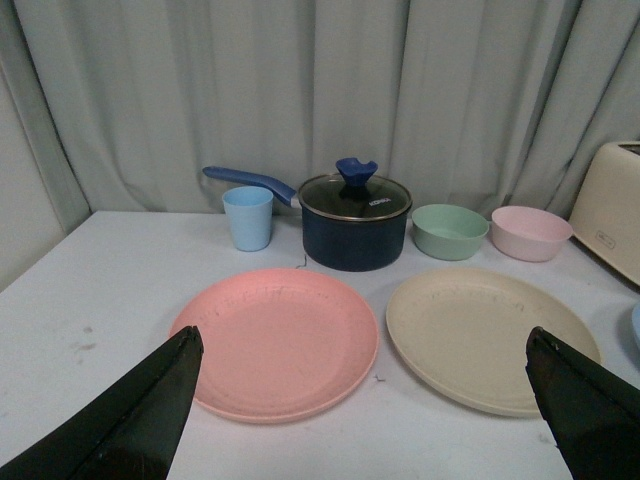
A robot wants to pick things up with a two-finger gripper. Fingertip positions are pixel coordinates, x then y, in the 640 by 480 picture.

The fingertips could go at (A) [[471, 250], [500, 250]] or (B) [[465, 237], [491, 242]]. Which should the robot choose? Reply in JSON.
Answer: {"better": "B", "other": "finger_hits_object"}

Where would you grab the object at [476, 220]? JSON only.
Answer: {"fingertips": [[462, 235], [490, 236]]}

